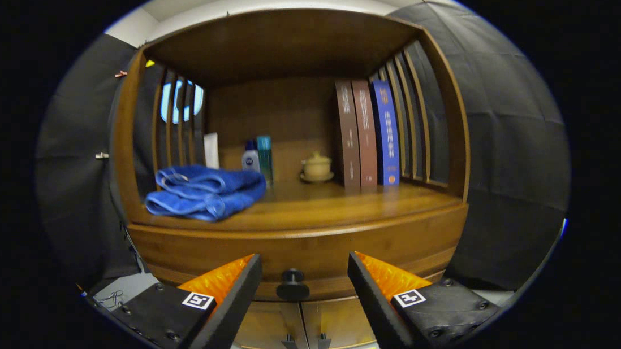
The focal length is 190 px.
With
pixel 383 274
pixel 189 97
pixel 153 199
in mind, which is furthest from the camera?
pixel 189 97

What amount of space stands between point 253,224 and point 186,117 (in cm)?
39.9

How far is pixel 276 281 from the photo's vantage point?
195 mm

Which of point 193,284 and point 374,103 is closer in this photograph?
point 193,284

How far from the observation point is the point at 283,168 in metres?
0.538

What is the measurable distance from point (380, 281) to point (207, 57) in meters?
0.514

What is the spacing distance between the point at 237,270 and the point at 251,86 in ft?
1.869

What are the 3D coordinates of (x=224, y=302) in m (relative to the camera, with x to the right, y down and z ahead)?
(-0.043, 0.075, 0.064)

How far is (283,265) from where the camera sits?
0.193 metres

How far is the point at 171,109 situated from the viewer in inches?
12.03

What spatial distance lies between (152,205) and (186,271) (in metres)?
0.137

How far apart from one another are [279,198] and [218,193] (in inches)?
4.61

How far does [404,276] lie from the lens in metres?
0.089

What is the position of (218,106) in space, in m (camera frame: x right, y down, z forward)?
(-0.286, -0.249, 0.495)

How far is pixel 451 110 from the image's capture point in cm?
21.5

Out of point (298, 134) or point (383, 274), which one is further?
point (298, 134)

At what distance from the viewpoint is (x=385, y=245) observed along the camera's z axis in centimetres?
19.7

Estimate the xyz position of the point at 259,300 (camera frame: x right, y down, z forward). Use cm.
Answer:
(-6.9, 20.1, 19.2)

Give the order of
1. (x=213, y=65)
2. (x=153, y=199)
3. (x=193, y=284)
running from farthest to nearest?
(x=213, y=65) → (x=153, y=199) → (x=193, y=284)

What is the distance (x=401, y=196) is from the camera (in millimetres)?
284

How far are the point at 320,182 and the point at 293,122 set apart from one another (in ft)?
0.717

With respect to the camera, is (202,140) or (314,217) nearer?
(314,217)

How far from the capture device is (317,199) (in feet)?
1.025
